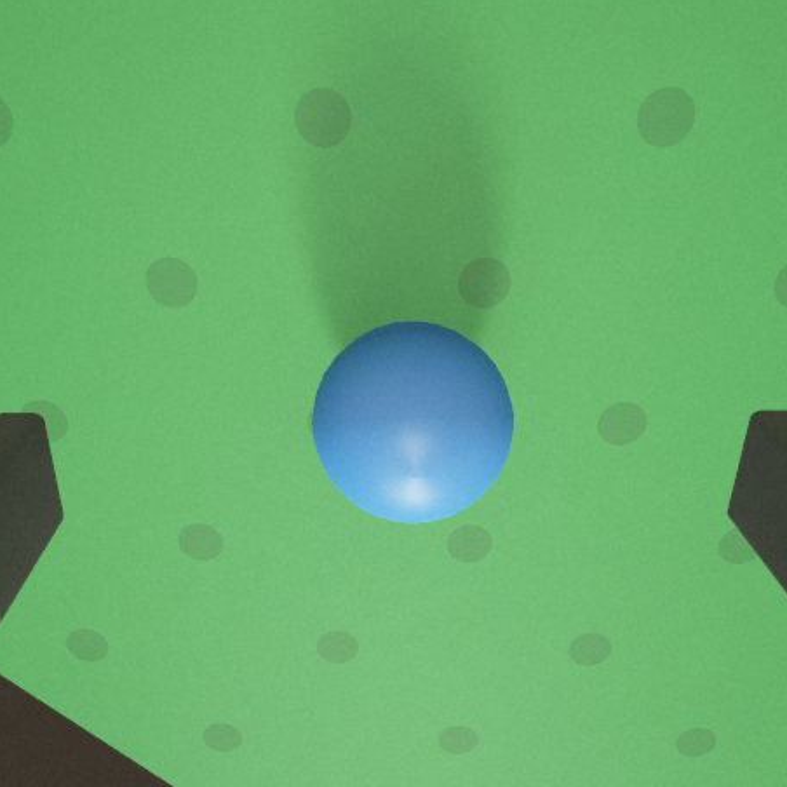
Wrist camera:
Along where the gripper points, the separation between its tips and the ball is 3 centimeters.
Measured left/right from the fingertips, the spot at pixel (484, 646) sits 3 centimeters to the right.
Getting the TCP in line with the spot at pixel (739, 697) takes 11 centimeters to the right and 13 centimeters down.
